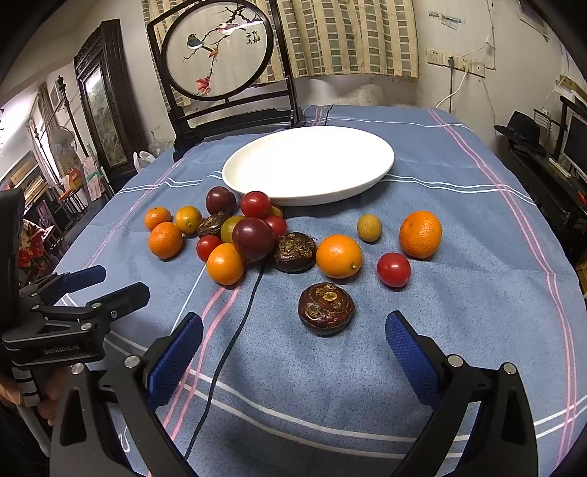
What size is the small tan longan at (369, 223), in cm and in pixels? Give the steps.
True size: about 2.9 cm
Edge pixels: (369, 213), (369, 243)
Size in pixels = 243 - 213 = 30 px
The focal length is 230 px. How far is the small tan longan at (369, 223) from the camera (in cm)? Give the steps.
Distance = focal length * true size / size in pixels = 230 * 2.9 / 30 = 22.2 cm
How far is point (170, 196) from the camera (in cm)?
36.7
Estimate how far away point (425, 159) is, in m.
0.320
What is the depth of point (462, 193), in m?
0.242
